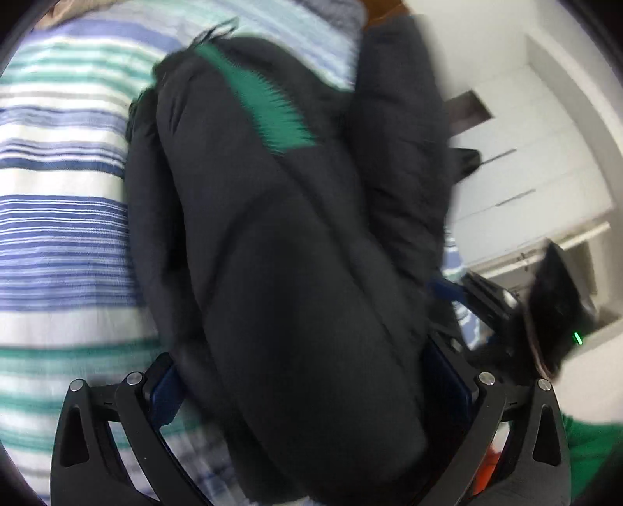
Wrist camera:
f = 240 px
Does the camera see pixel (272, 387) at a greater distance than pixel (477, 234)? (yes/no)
No
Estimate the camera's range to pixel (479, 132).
That's 194.0 cm.
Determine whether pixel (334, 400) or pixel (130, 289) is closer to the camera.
Pixel (334, 400) is in front.
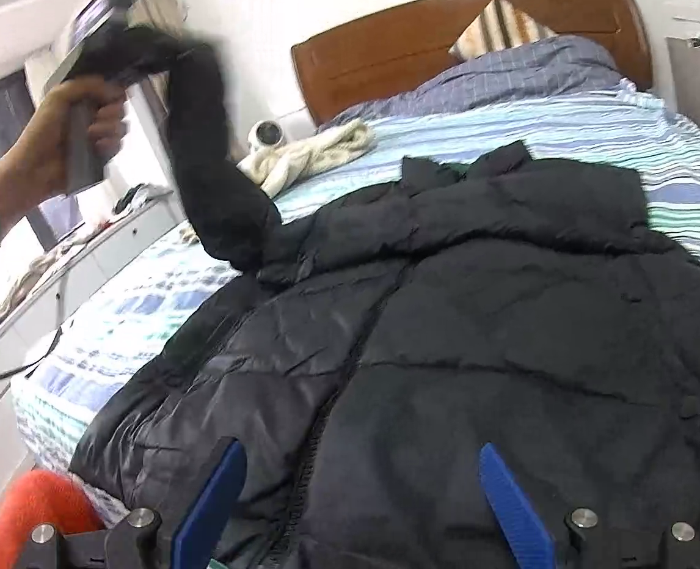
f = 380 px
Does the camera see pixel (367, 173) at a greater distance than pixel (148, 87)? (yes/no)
No
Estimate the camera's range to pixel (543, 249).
That's 29.0 cm.
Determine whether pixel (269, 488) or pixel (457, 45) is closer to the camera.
Pixel (269, 488) is in front.
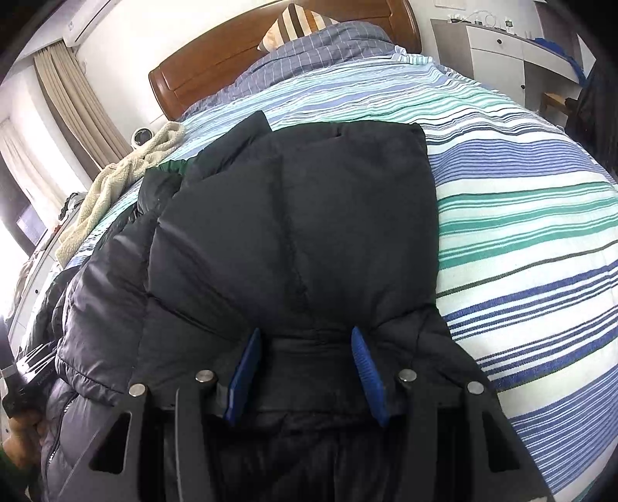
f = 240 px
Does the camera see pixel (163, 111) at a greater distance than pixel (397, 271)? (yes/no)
Yes
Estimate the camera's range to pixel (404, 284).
That's 10.6 cm.
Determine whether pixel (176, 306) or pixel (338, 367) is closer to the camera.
Pixel (338, 367) is in front.
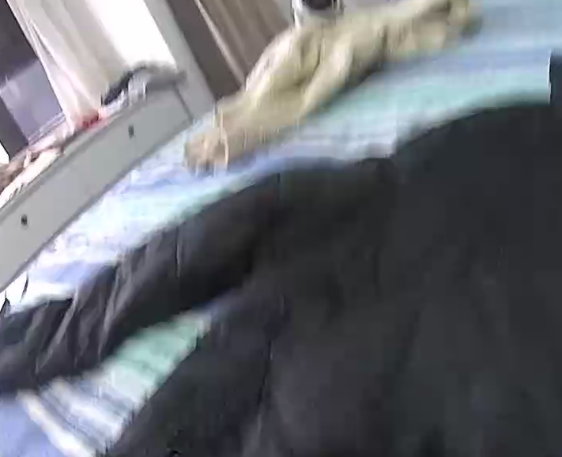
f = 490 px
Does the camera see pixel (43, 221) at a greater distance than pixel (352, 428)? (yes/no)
Yes
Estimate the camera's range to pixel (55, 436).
That's 33.0 cm.
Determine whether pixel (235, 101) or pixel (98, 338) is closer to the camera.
Pixel (98, 338) is in front.
